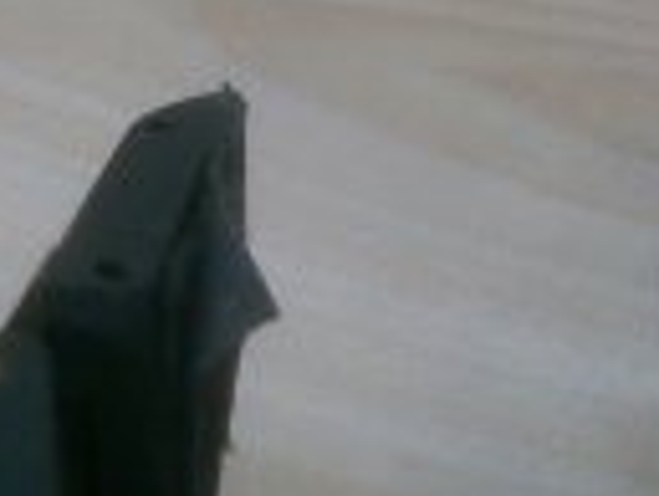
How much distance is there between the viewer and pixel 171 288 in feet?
0.249

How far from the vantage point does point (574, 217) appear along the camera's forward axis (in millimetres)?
153

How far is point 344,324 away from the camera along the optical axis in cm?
15.4

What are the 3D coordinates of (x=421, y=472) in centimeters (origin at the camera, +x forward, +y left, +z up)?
(14.5, -1.2, -2.8)

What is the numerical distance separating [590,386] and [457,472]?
2.0 centimetres

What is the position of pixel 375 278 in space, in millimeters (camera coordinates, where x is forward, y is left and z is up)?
(156, -7, -4)

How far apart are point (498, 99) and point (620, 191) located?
0.023 m

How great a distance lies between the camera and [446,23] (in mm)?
169

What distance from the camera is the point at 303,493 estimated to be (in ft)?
0.483

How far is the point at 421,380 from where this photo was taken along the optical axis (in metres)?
0.149

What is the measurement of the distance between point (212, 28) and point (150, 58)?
11mm

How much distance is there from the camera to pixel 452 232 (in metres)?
0.156

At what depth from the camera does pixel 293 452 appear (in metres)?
0.149

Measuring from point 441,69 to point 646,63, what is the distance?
30mm

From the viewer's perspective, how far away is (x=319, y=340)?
0.506 ft

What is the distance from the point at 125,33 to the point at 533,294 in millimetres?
79

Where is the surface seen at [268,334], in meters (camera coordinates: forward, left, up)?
(0.156, 0.008, -0.011)
